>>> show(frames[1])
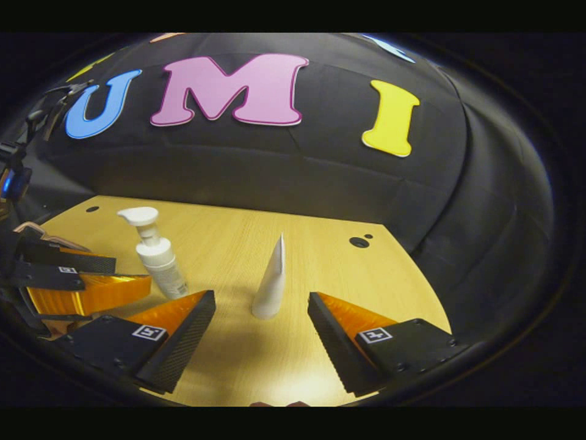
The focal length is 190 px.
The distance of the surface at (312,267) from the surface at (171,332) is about 30 cm.
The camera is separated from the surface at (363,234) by 52 cm.
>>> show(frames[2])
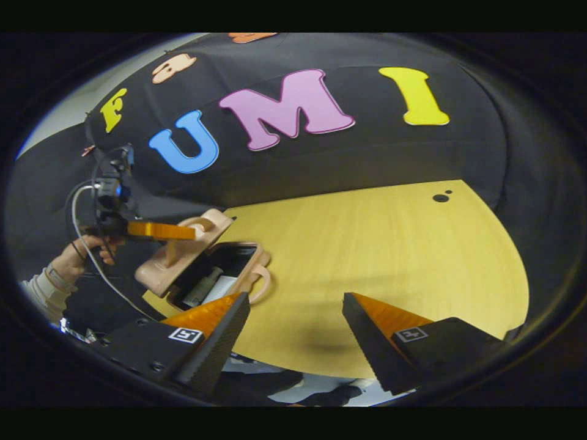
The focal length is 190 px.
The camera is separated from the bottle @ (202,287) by 43 cm.
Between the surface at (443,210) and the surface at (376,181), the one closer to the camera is the surface at (443,210).
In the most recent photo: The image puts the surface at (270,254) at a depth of 55 cm.
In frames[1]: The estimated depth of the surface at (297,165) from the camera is 46 cm.
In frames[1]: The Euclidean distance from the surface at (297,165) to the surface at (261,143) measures 11 cm.
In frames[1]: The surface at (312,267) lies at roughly 34 cm from the camera.
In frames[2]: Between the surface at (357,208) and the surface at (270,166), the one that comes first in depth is the surface at (357,208).
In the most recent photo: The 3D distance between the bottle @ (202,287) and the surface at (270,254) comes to 23 cm.
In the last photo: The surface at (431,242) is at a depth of 35 cm.
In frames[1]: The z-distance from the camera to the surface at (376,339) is 6 cm.
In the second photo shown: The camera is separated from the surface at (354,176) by 63 cm.
